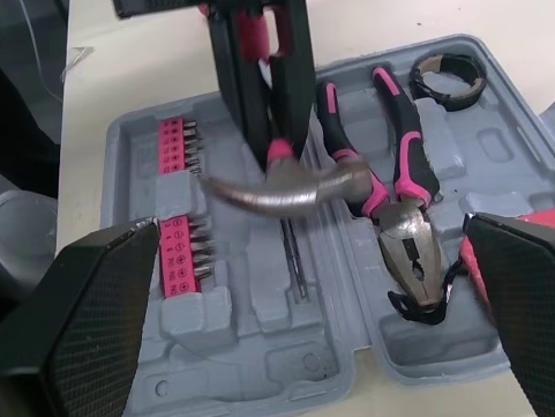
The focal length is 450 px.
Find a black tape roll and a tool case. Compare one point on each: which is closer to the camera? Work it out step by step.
Black tape roll: at (465, 67), depth ≈ 28.2 cm
Tool case: at (241, 350), depth ≈ 20.9 cm
Depths: 20.9 < 28.2
Answer: tool case
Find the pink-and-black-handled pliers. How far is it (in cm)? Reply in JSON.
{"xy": [406, 235], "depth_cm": 22.2}
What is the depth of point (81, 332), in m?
0.06
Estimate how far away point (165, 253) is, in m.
0.24
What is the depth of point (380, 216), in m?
0.23
